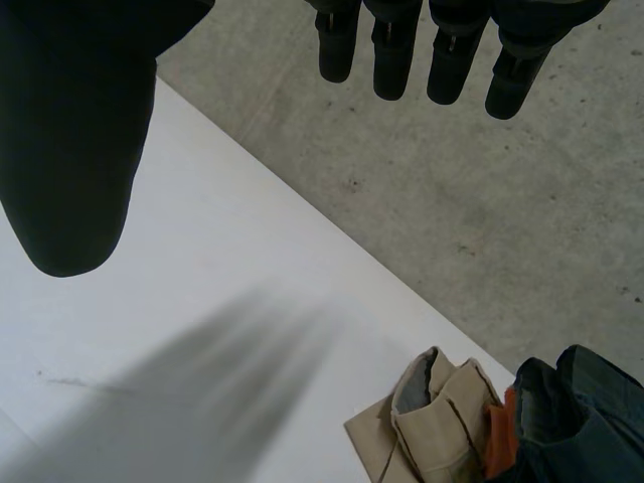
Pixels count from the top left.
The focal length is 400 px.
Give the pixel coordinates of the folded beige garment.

(438, 424)

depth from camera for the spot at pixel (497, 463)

27cm

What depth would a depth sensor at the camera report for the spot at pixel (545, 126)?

56cm

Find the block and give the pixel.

not in this picture

